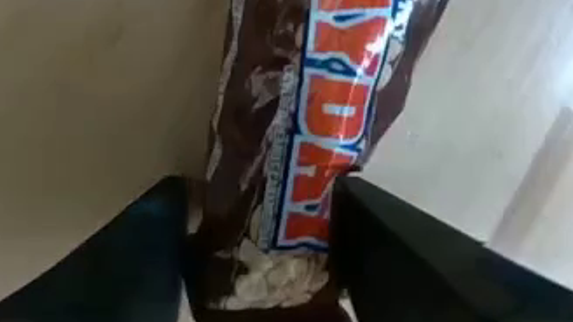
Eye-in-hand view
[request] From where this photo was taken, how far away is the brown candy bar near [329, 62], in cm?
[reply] 8.0cm.
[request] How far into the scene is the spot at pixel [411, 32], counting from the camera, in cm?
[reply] 8.8cm.
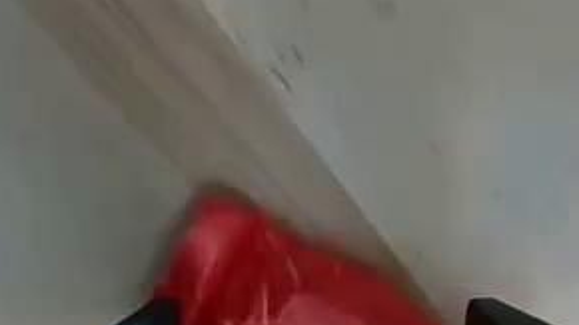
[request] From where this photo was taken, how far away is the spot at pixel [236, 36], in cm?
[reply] 9.2cm.
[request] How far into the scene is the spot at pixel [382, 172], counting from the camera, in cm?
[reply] 10.6cm.
